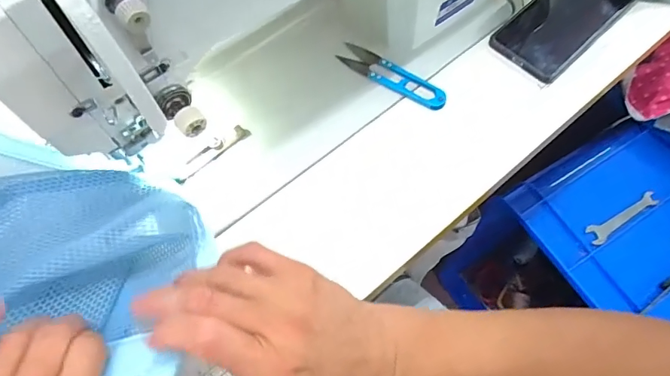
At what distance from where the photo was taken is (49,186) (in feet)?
1.104

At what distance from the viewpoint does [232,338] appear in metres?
0.238

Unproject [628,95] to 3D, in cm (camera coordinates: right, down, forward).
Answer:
(46.6, -14.6, 73.7)

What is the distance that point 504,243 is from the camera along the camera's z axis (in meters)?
1.079

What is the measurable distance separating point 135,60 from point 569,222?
631mm

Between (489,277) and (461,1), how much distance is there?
29.68 inches

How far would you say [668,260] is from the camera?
68.6 centimetres

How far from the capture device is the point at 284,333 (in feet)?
0.832

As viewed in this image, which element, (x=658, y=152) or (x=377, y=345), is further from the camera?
(x=658, y=152)

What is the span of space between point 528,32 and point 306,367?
0.440 m

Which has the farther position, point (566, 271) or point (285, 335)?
point (566, 271)

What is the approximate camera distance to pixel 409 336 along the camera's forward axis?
291 millimetres

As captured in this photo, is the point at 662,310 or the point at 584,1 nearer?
the point at 584,1

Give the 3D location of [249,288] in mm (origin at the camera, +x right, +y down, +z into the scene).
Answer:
(-50, 58, 269)

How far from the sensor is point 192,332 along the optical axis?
0.765ft

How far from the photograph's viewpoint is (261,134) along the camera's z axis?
0.443 m

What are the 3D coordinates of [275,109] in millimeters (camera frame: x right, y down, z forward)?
(-58, -77, 452)

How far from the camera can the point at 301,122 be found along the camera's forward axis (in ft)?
1.485

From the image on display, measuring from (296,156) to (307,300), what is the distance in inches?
7.75

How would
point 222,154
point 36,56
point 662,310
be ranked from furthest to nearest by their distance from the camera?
point 662,310 → point 222,154 → point 36,56

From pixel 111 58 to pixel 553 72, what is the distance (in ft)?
1.321

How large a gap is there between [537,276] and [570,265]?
44.5 cm

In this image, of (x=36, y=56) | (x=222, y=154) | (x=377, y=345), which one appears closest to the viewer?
(x=36, y=56)
